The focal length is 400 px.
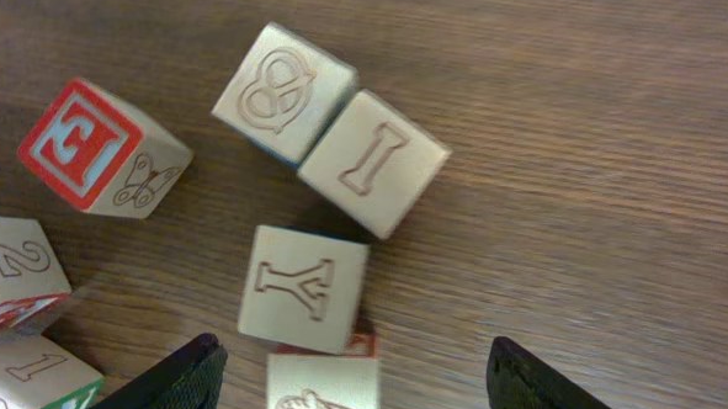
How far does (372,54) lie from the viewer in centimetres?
14.8

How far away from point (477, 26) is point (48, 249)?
0.18 m

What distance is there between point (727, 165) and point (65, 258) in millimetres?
238

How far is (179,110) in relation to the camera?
14.9 centimetres

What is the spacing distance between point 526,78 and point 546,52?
0.039ft

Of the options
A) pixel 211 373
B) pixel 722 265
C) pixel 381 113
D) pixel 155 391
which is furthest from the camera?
pixel 722 265

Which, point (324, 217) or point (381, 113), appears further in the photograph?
point (324, 217)

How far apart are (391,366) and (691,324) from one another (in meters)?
0.10

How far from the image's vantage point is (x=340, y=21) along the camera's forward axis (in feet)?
0.49

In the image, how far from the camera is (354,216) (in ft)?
0.37

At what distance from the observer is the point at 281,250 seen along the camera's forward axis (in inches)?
4.38

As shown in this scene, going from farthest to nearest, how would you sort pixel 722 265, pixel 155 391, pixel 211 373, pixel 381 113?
1. pixel 722 265
2. pixel 381 113
3. pixel 211 373
4. pixel 155 391

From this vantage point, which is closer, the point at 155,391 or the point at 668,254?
the point at 155,391

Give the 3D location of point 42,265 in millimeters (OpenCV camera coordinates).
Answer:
(-113, 21, 135)

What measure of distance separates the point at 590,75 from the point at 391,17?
0.07 meters

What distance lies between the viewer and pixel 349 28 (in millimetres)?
150

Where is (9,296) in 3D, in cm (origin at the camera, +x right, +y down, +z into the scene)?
(-10.8, 2.8, 11.7)

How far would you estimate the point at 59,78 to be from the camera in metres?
0.15

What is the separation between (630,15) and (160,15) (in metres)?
0.17

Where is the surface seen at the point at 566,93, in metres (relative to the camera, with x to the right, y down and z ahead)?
(0.072, -0.040, 0.144)

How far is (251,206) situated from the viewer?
14.5cm

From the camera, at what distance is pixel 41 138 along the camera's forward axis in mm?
117
